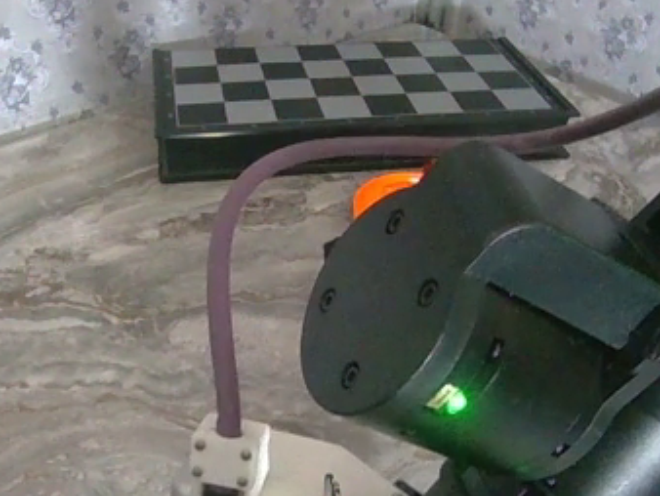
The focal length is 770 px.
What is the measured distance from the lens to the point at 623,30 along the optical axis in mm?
847

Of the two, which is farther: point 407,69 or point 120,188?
point 407,69

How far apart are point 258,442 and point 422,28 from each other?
2.746ft

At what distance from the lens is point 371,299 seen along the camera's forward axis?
17.9 centimetres

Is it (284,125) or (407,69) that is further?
(407,69)

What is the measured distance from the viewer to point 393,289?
0.17 metres

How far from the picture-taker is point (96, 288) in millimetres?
509

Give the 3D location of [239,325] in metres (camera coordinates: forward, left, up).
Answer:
(0.486, 0.058, -0.049)

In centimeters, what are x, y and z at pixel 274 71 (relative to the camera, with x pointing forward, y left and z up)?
(71.1, 5.1, 16.1)

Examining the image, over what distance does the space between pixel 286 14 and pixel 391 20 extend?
0.18m

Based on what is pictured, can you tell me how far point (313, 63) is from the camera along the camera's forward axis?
0.73m

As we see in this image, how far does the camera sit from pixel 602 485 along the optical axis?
0.19 m

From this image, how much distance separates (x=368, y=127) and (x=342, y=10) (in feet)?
1.13

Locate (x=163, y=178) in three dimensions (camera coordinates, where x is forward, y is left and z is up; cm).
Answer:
(62.1, 13.5, 5.5)

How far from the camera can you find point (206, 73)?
702 mm

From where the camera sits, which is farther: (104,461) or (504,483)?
(104,461)

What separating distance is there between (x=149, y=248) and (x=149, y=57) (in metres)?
0.29

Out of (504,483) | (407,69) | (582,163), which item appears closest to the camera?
(504,483)

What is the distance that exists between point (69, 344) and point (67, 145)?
259mm

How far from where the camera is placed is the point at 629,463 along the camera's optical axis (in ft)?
0.62

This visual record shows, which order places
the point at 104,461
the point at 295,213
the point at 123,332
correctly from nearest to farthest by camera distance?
the point at 104,461, the point at 123,332, the point at 295,213

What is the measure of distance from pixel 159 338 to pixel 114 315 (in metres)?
0.04

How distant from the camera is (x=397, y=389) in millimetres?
158
